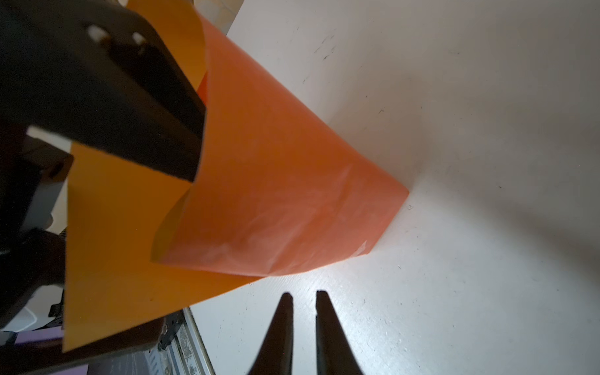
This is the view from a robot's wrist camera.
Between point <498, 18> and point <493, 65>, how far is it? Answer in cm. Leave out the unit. 4.7
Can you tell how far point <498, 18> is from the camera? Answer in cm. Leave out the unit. 20.5
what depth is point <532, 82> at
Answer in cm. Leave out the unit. 18.2
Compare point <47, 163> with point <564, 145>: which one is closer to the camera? point <47, 163>
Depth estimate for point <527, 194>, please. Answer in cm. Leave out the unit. 17.2
